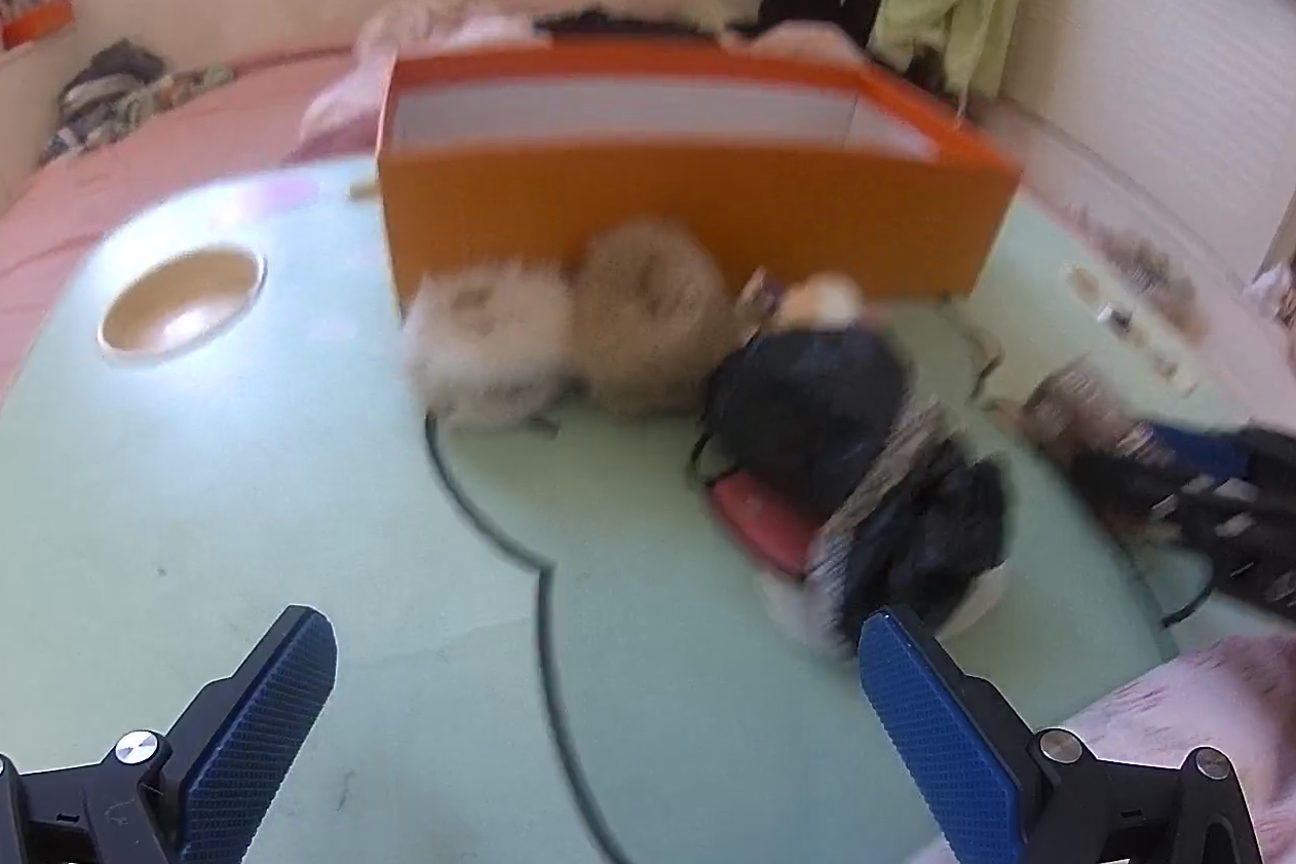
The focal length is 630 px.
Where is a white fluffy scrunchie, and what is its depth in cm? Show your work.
Pixel: (485, 336)
Endpoints: (404, 345), (569, 345)
Size in pixels = 569 − 404 = 165 px
Real size ≈ 4.5 cm
Distance from the camera = focal length × real size / size in pixels = 630 × 4.5 / 165 = 17.2 cm
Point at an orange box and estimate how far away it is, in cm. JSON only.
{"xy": [799, 168], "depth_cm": 17.5}
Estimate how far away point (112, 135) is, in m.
0.890
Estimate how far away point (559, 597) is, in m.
0.141
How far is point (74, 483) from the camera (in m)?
0.150
